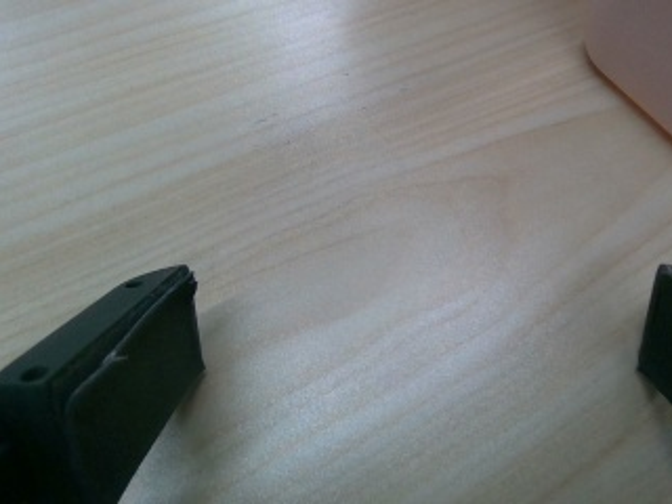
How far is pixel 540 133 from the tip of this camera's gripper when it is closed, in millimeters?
56

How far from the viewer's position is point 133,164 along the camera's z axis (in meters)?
0.126

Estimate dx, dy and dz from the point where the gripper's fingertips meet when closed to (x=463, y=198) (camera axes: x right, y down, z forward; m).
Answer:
(0.013, -0.021, 0.002)

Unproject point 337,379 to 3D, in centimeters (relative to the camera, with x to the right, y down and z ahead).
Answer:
(0.0, 2.7, 9.7)

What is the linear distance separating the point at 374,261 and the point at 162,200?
5.7 cm

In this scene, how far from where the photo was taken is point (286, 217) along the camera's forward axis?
115 millimetres

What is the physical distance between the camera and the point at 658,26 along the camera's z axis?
107mm

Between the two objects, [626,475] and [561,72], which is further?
[561,72]

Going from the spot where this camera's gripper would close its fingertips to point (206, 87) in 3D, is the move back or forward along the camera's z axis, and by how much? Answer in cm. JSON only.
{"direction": "forward", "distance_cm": 2.5}

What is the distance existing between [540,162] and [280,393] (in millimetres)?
88

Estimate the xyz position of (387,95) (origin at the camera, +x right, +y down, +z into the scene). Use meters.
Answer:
(0.015, -0.046, 0.132)

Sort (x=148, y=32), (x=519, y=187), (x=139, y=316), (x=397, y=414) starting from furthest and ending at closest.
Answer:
(x=148, y=32) → (x=519, y=187) → (x=397, y=414) → (x=139, y=316)

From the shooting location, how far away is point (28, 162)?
0.420 feet

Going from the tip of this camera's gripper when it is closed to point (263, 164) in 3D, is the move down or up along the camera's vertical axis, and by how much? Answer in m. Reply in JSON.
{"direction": "up", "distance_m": 0.031}

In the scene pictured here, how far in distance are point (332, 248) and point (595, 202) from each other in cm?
6.8

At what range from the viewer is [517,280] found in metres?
0.103

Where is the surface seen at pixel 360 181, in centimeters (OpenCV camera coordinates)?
(0.7, -1.8, 11.9)

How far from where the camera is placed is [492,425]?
9.0cm

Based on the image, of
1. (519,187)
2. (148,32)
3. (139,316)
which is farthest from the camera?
(148,32)

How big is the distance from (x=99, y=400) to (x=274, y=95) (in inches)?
3.89

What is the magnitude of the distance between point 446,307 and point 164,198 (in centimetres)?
7.6

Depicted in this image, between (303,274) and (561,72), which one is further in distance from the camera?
(561,72)

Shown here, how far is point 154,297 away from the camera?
0.076 metres

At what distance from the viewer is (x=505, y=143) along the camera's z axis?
0.399 feet

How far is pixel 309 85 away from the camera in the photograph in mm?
136

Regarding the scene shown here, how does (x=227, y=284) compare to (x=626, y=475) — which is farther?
(x=227, y=284)

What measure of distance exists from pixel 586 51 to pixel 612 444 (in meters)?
0.110
